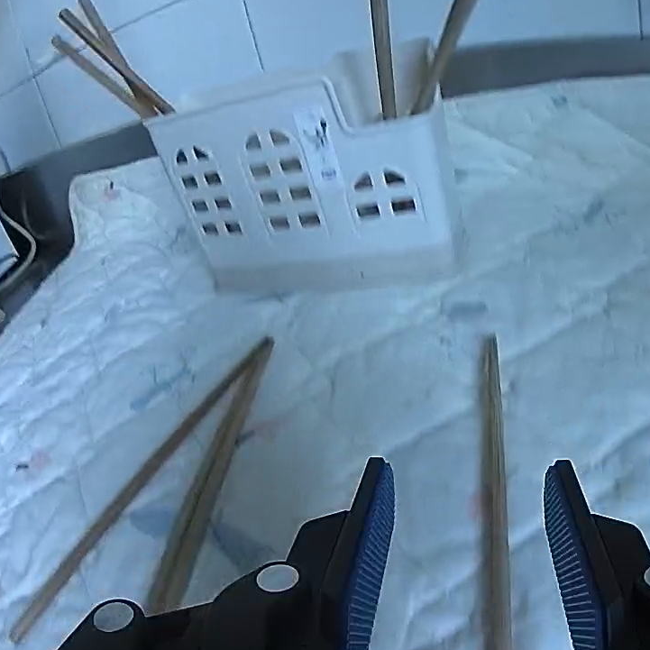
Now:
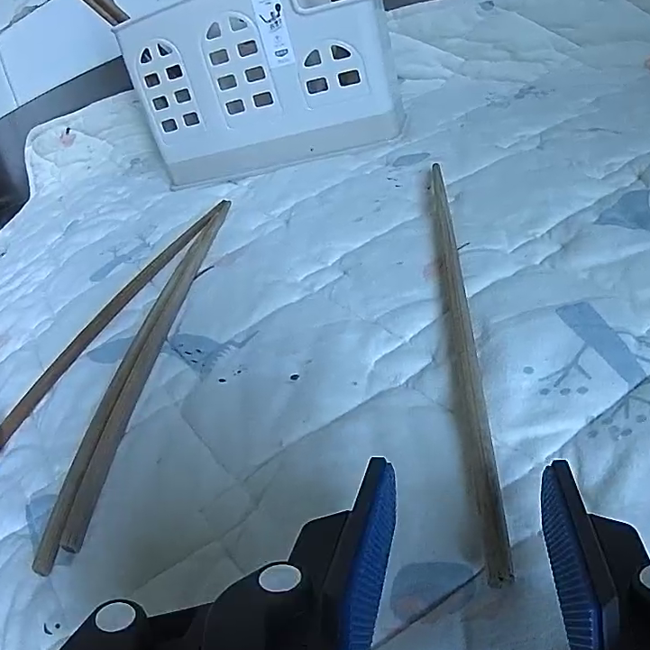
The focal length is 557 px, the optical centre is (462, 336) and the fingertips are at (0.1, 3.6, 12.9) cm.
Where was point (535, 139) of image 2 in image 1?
[601, 296]
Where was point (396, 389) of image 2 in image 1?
out of view
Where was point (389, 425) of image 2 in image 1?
out of view
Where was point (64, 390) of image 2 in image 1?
[109, 555]
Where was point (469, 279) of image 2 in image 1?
[514, 526]
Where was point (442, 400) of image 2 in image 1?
out of view
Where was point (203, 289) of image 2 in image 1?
[244, 467]
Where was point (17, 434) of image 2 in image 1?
[66, 591]
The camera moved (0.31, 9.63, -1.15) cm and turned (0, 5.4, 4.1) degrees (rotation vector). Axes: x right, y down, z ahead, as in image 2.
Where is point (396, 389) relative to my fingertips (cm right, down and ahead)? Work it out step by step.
In image 1: out of view, so can't triangulate
Depth ~ 18.4 cm
Right of the camera = (x - centre x) * depth / focal length = (396 - 462) * 18.4 / 557 = -2.2 cm
Down from the camera = (y - centre y) * depth / focal length = (389 - 336) * 18.4 / 557 = 1.8 cm
From the fingertips = (right, down, depth) - fingertips = (-2.2, 1.8, 18.4) - (0.1, 3.6, 12.9) = (-2.3, -1.8, 5.5) cm
If I closed now, would that point be between the fingertips? no
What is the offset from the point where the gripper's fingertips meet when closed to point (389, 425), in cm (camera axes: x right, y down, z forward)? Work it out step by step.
In image 1: out of view, so can't triangulate
Depth ~ 17.3 cm
Right of the camera = (x - centre x) * depth / focal length = (389 - 462) * 17.3 / 557 = -2.3 cm
Down from the camera = (y - centre y) * depth / focal length = (425 - 336) * 17.3 / 557 = 2.8 cm
From the fingertips = (right, down, depth) - fingertips = (-2.3, 2.8, 17.3) - (0.1, 3.6, 12.9) = (-2.4, -0.8, 4.4) cm
If I closed now, would that point be between the fingertips? no
